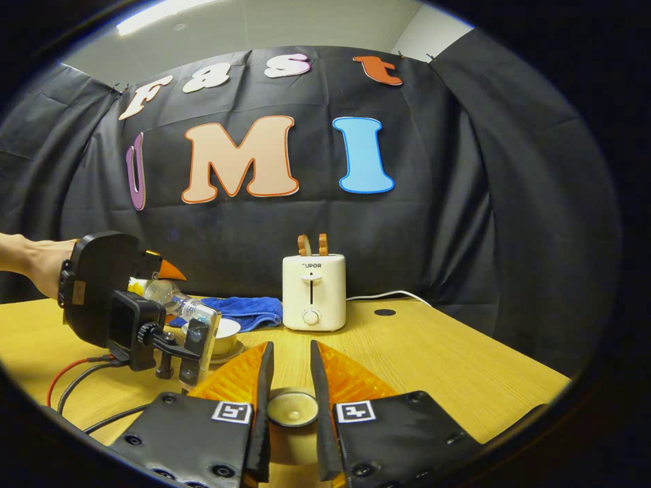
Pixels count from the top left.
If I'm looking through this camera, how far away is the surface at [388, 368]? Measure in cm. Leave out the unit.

25.0

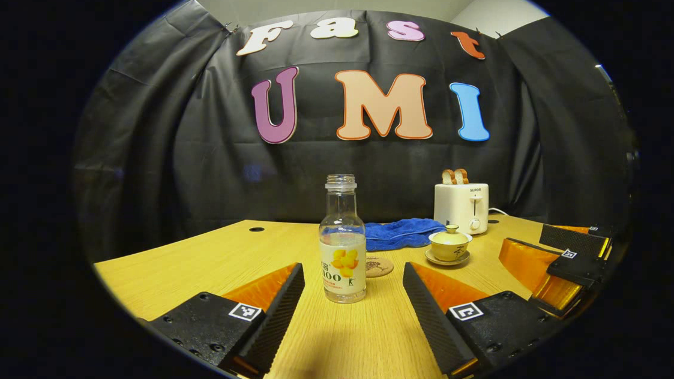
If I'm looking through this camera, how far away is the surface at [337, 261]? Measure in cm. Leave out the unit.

21.3

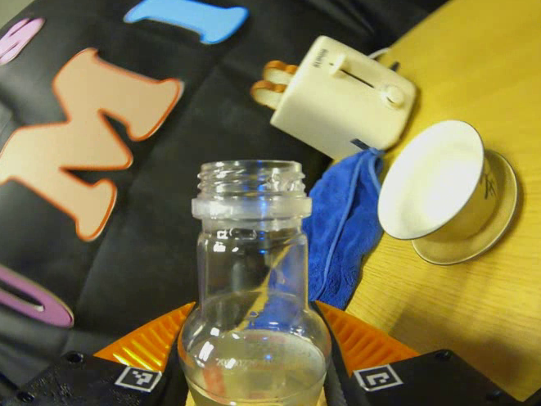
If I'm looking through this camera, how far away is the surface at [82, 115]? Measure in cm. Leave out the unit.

38.7

